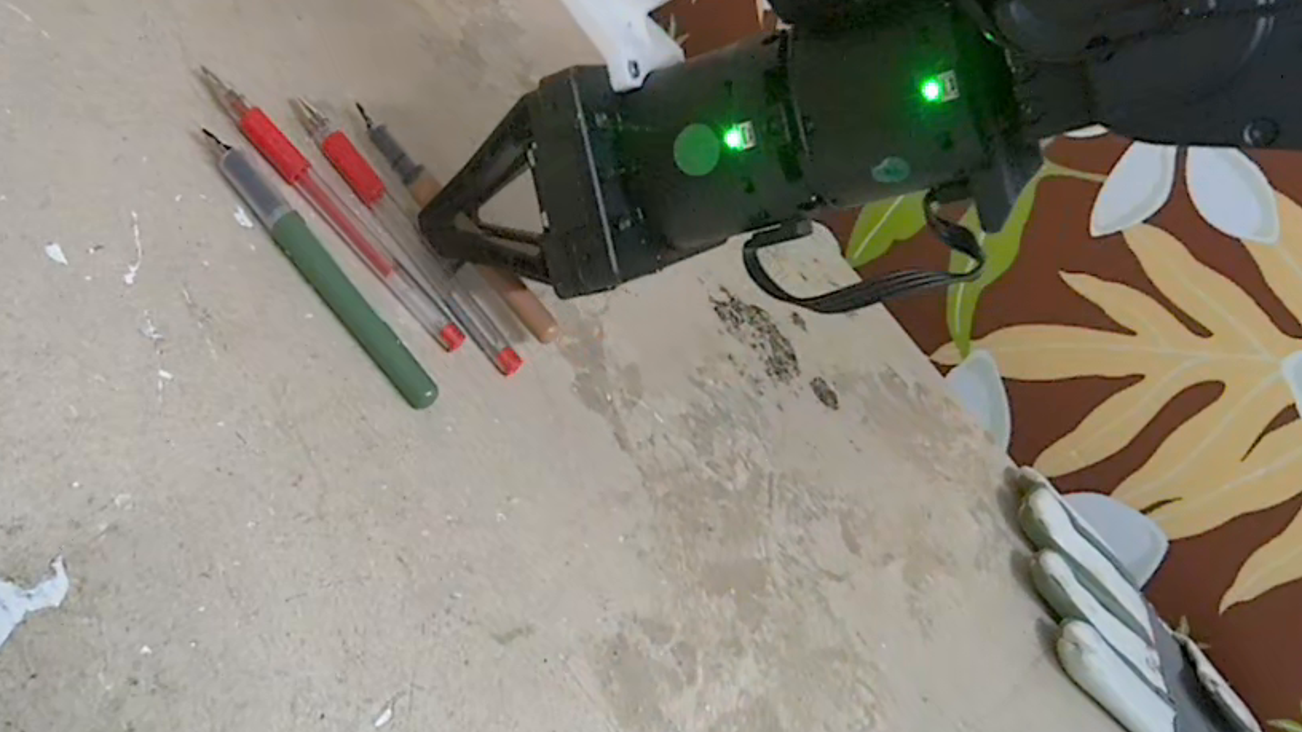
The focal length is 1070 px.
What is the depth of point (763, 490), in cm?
45.4
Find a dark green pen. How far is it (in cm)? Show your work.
Position in the image: (259, 196)
Edges: (206, 129), (431, 403)
Span in the image = √((431 - 206)² + (403 - 129)²) = 355 px
Physical span ≈ 12.8 cm
Distance = focal length × physical span / span in the image = 1070 × 12.8 / 355 = 38.6 cm
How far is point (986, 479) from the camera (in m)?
0.59
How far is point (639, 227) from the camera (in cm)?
35.2
